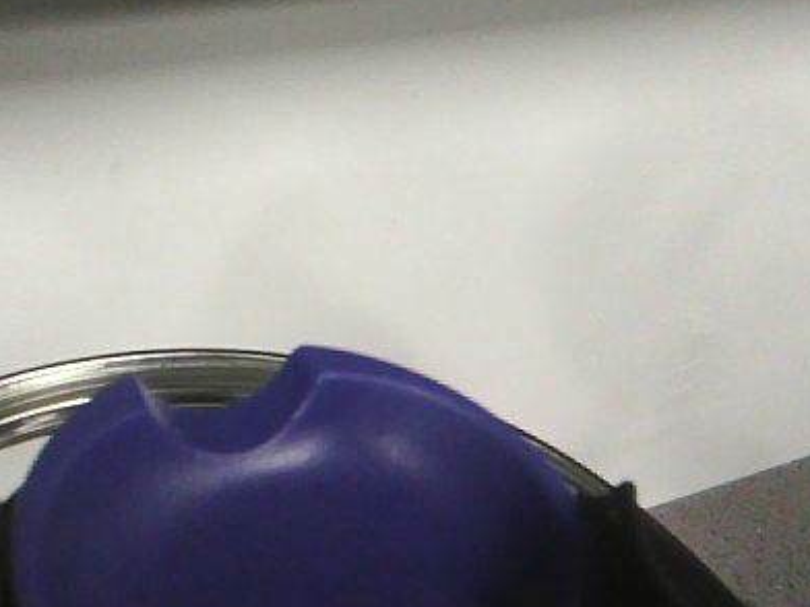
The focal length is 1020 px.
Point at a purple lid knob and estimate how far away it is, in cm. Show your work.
Pixel: (304, 593)
Opposite edges: (15, 576), (585, 576)
Span in pixels = 585 − 15 = 570 px
True span ≈ 5.6 cm
Depth = focal length × true span / span in pixels = 1020 × 5.6 / 570 = 10.0 cm
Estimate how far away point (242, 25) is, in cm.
33.0
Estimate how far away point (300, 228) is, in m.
0.372
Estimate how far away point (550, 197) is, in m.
0.416
